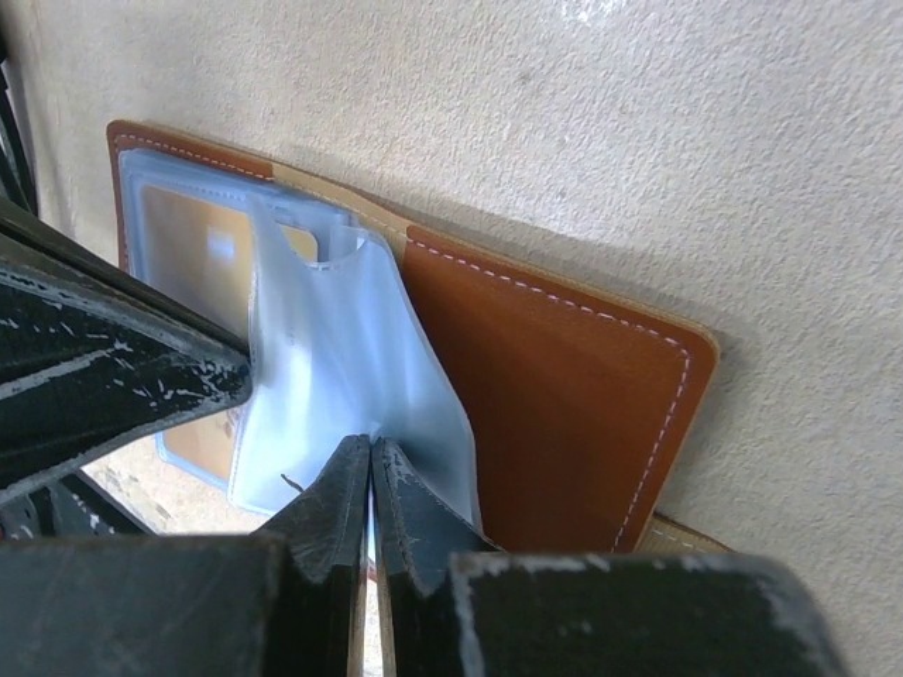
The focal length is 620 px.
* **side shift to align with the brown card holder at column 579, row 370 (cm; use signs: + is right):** 3.9
